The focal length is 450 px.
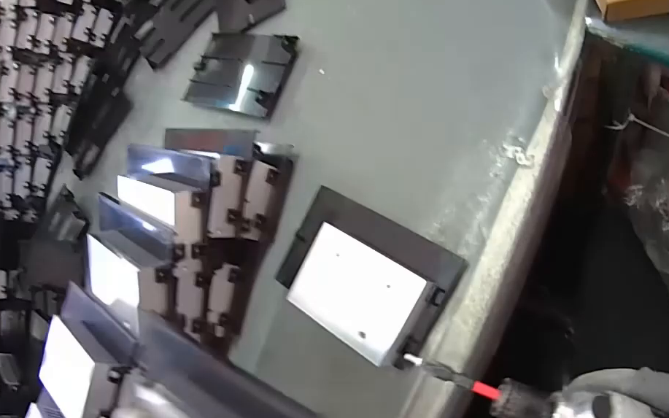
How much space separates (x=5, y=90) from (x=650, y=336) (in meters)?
0.912

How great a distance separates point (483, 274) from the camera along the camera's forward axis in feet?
0.952

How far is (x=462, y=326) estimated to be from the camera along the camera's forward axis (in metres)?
0.288

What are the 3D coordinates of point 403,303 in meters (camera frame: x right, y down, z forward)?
(0.042, 0.058, 0.268)

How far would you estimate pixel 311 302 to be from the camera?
302 mm

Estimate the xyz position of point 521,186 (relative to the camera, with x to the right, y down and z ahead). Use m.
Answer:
(0.129, -0.018, 0.290)

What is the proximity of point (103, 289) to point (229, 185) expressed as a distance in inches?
5.22

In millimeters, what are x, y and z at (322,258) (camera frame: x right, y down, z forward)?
(-8, 34, 306)

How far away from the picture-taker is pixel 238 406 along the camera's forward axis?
196mm

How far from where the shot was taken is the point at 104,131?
1.763 feet

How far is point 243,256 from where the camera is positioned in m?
0.365

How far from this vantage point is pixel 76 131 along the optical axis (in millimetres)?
583

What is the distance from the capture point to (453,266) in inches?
11.34

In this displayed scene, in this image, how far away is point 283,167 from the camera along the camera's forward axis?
0.370m
